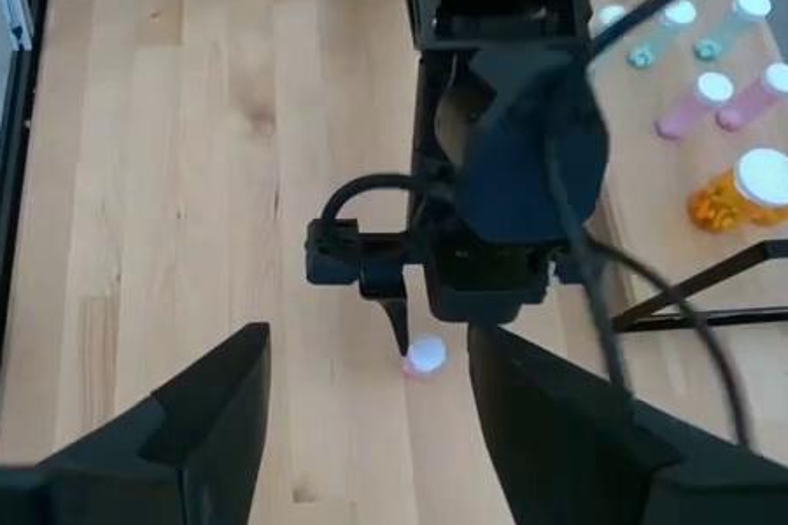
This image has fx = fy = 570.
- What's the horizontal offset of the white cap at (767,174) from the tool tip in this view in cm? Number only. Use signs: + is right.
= 31.9
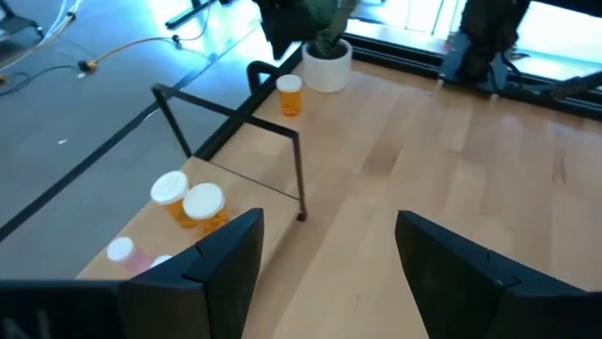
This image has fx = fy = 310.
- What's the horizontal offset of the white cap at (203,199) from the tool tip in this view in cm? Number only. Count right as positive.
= -12.6
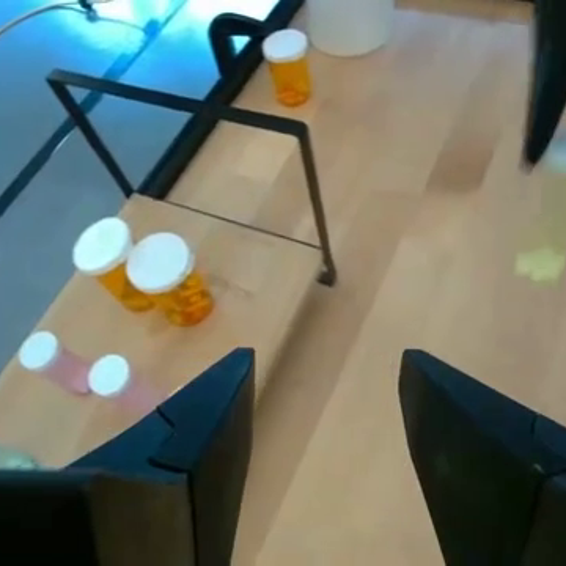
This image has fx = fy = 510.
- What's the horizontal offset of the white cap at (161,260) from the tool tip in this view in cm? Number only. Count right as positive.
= -9.4
